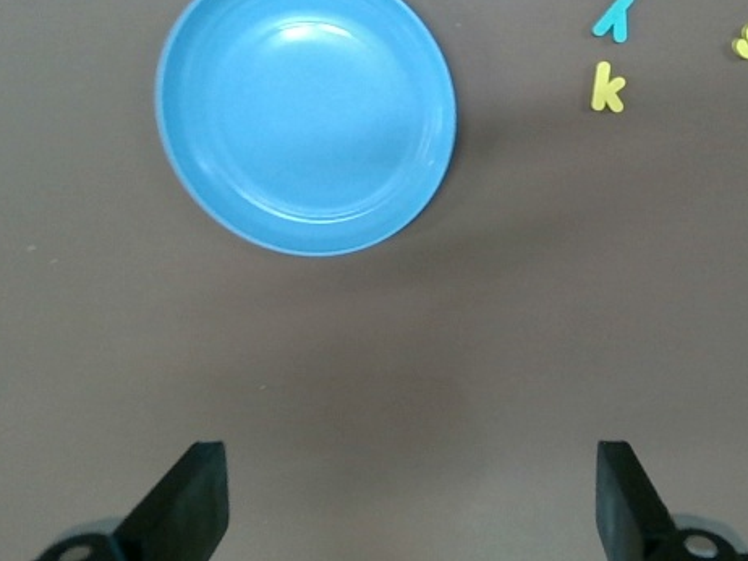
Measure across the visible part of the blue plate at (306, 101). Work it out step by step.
Physical span ≈ 19.6 cm
Opposite edges: (157, 107), (454, 107)
Apparent span = 454 - 157 = 297 px
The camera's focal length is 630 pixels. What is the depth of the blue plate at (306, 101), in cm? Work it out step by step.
Depth = focal length × physical span / apparent span = 630 × 19.6 / 297 = 41.6 cm
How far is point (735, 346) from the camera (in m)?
0.50
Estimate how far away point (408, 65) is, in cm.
42.1
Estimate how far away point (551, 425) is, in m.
0.52
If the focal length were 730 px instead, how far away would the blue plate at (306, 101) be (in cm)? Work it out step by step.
Depth = focal length × physical span / apparent span = 730 × 19.6 / 297 = 48.2 cm
